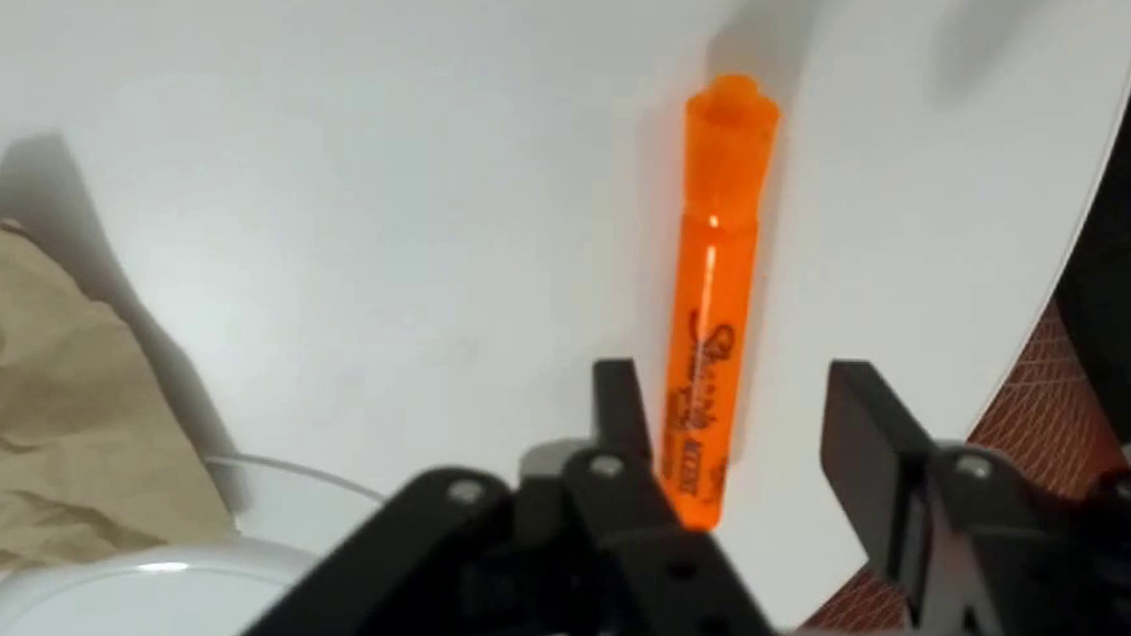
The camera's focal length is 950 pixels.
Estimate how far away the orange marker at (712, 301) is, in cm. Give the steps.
Physical size ≈ 1.7 cm
Edge pixels: (674, 295), (750, 307)
Size in the image = √((750 − 674)² + (307 − 295)²) = 77 px
Depth = focal length × physical size / size in the image = 950 × 1.7 / 77 = 21.0 cm
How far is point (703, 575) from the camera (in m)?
0.096
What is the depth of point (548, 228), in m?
0.208
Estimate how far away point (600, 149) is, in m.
0.199
